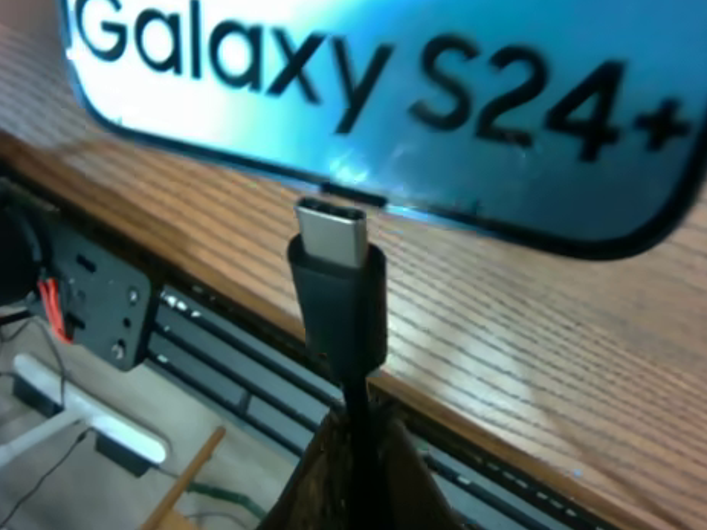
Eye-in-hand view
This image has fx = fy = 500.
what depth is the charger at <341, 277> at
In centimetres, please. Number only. 8.0
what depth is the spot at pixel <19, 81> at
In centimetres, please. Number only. 30.6
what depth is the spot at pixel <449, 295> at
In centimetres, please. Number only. 23.8
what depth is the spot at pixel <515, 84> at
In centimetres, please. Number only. 4.4
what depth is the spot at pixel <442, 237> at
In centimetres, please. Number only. 23.2
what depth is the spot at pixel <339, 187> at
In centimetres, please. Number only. 5.7
